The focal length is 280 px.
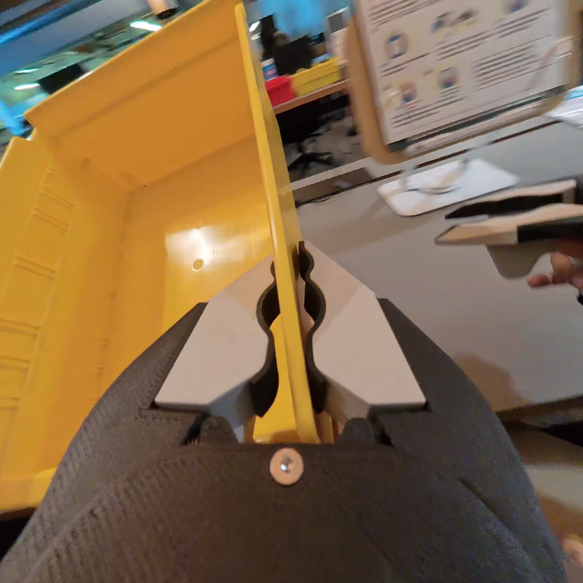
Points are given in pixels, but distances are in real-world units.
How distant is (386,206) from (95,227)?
21.32 inches

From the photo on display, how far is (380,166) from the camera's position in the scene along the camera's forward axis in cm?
75.6

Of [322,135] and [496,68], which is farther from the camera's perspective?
[322,135]

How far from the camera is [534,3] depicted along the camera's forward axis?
387 millimetres

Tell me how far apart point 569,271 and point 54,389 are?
421 mm

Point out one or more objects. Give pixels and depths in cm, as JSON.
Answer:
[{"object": "empty yellow plastic storage bin", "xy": [105, 240], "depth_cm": 26.3}, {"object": "white stand", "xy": [447, 187], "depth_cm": 57.1}, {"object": "wooden board", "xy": [455, 41], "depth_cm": 40.4}]

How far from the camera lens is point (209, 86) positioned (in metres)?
0.233

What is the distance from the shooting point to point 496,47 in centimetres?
40.4

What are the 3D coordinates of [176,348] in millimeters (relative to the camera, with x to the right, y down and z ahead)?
(-33, 16, 79)

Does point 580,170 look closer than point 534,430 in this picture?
No

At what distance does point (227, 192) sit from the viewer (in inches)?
10.00

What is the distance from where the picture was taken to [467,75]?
416 mm

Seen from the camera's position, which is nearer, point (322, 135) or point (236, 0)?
point (236, 0)

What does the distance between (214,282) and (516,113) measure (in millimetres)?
535

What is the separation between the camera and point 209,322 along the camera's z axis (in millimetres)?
88

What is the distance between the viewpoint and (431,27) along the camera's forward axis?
1.319ft

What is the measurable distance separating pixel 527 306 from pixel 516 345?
6.4 cm

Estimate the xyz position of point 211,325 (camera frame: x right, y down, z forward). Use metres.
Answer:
(-0.025, 0.010, 0.087)
